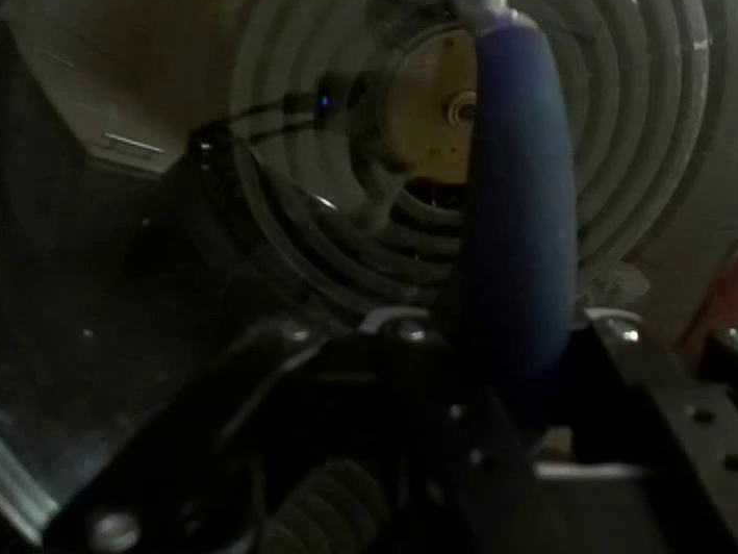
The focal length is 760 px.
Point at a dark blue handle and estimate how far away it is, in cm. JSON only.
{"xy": [525, 182], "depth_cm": 11.6}
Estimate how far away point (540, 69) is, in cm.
11.9
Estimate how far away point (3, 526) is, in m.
0.35
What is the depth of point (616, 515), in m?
0.09
